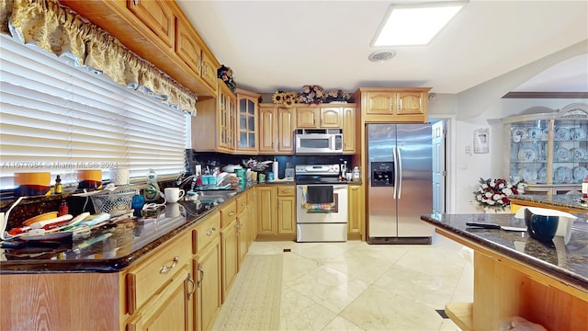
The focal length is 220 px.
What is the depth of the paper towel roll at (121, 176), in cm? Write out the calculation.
Opposite edges: (121, 167), (121, 185)
Actual size ≈ 10.7 cm
Size in pixels = 185 − 167 = 18 px
Depth = focal length × actual size / size in pixels = 220 × 10.7 / 18 = 130.8 cm
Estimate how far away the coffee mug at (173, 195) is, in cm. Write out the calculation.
Opposite edges: (163, 194), (185, 194)
Actual size ≈ 14.5 cm
Size in pixels = 185 − 163 = 22 px
Depth = focal length × actual size / size in pixels = 220 × 14.5 / 22 = 145.0 cm
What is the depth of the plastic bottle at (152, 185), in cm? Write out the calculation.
Opposite edges: (152, 169), (152, 201)
Actual size ≈ 21.6 cm
Size in pixels = 201 − 169 = 32 px
Depth = focal length × actual size / size in pixels = 220 × 21.6 / 32 = 148.5 cm
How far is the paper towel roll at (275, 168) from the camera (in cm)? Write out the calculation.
Opposite edges: (274, 158), (274, 180)
Actual size ≈ 35.9 cm
Size in pixels = 180 − 158 = 22 px
Depth = focal length × actual size / size in pixels = 220 × 35.9 / 22 = 359.0 cm
